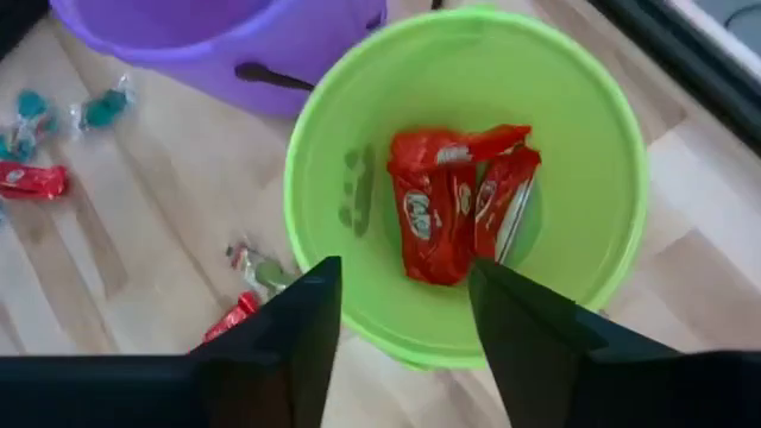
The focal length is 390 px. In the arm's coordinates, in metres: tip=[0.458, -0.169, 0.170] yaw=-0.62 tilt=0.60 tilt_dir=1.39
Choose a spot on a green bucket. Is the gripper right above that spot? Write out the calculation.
Green bucket: pixel (595, 156)
Going straight down, the gripper lands at: (458, 280)
Gap right in the picture ≈ 0.067 m
Gap up in the picture ≈ 0.054 m
Picture right, in the arm's axes = (cos(yaw), sin(yaw)) = (cos(-0.62), sin(-0.62)) = (0.814, -0.581)
Picture up, in the arm's axes = (-sin(yaw), cos(yaw)) = (0.581, 0.814)
Move = gap right * picture right + gap up * picture up = 0.067 * (0.814, -0.581) + 0.054 * (0.581, 0.814) = (0.086, 0.005) m
Target = tip + move = (0.458, -0.169) + (0.086, 0.005) = (0.544, -0.164) m
Length of the move = sqrt(0.086^2 + 0.005^2) = 0.086 m
Lined up (within 0.02 m)? 0.086 >= 0.02, so no
